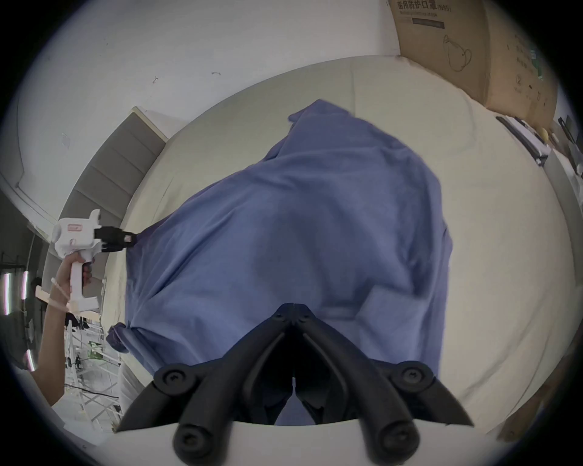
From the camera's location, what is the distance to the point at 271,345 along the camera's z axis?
6.7 cm

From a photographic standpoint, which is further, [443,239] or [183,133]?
[183,133]

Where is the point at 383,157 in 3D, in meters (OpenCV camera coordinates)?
(0.113, -0.093, 0.181)

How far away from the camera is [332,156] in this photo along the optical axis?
199 mm

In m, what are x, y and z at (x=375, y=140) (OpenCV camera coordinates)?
(0.117, -0.128, 0.199)

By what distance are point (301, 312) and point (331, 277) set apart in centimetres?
7.2

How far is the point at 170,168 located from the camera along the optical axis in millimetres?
487

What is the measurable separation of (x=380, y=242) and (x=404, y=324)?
0.254 feet

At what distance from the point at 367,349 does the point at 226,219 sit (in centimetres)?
21.2

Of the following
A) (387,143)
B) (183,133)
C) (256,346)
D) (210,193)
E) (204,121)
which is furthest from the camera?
(183,133)

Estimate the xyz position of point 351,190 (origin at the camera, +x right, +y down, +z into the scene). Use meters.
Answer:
(0.066, -0.046, 0.176)

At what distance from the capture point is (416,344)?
0.101 metres

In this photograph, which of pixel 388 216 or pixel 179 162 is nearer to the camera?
pixel 388 216

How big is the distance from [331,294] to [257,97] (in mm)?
658

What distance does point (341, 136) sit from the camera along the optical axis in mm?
219

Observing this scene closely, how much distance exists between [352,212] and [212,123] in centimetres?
64.6

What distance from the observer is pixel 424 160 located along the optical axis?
0.170 metres

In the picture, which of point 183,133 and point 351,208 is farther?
point 183,133

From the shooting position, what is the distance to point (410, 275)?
0.130 meters

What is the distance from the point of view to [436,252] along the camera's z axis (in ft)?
0.399

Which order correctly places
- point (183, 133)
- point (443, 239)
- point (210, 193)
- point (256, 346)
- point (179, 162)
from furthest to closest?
point (183, 133)
point (179, 162)
point (210, 193)
point (443, 239)
point (256, 346)

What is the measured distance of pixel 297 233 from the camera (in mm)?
182

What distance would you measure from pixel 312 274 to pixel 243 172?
6.55 inches
